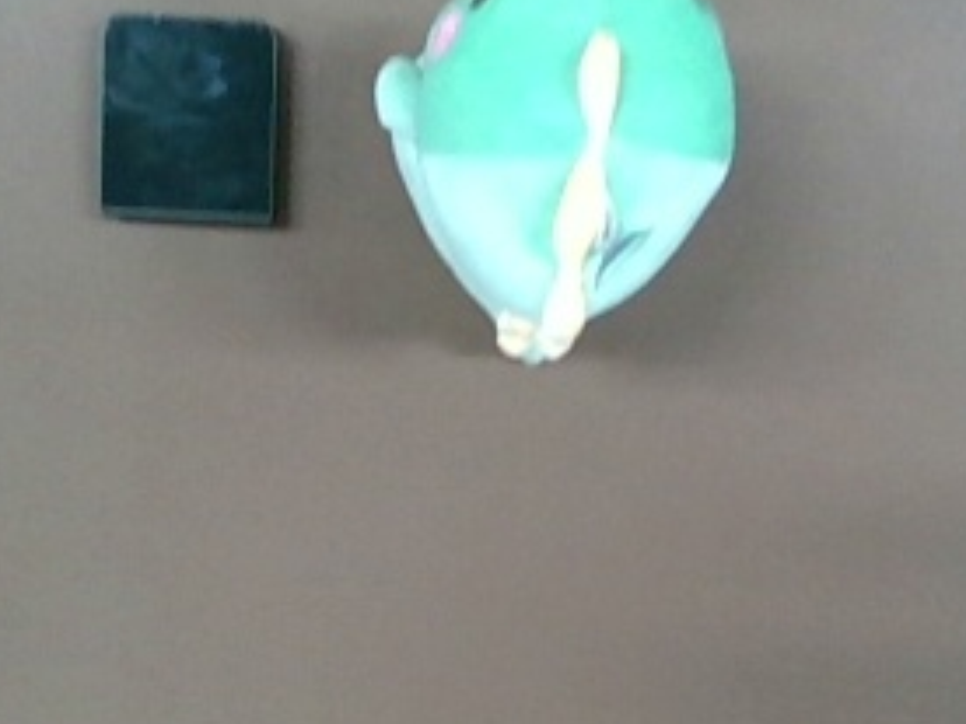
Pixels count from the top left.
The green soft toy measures twelve centimetres across.
